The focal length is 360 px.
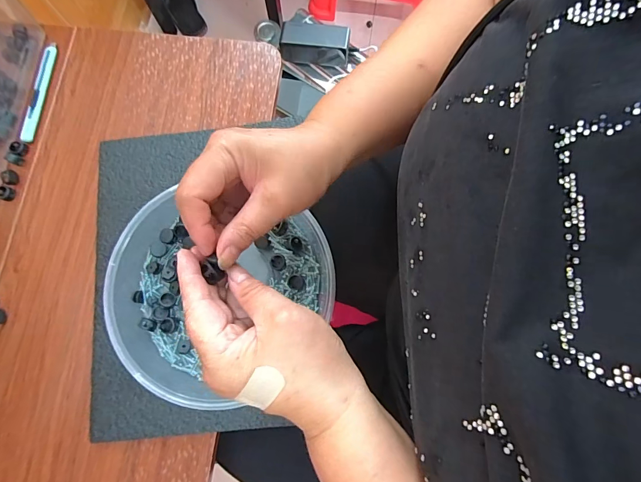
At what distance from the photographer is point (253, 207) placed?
229mm

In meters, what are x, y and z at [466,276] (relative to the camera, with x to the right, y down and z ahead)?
(0.065, 0.016, 0.157)

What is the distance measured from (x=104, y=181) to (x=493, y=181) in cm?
45.1

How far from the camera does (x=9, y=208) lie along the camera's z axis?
1.515 ft

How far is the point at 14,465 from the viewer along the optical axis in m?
0.395

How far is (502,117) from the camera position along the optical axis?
0.158 metres

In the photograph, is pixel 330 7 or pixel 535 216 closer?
pixel 535 216

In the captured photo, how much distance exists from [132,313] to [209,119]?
25.2 centimetres

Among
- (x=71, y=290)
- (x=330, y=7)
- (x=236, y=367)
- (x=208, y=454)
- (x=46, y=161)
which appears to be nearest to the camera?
(x=236, y=367)

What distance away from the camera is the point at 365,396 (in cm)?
20.6

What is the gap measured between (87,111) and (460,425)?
1.833 feet

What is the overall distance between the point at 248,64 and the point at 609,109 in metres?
0.430

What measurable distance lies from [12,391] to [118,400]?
14.4 centimetres

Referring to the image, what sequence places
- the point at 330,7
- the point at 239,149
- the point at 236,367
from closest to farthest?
1. the point at 236,367
2. the point at 239,149
3. the point at 330,7

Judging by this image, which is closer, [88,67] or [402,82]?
[402,82]

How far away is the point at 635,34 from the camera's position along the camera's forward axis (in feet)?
0.432

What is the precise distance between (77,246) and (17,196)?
11.8 cm

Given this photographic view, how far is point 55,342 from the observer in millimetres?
415

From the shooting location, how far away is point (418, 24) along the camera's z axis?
277mm

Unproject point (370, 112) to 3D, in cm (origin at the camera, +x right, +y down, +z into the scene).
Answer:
(3.6, -9.2, 25.5)

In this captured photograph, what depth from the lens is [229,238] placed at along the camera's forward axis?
9.06 inches

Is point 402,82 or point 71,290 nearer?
point 402,82

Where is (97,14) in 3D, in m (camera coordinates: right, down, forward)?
(-0.645, -0.651, 1.027)
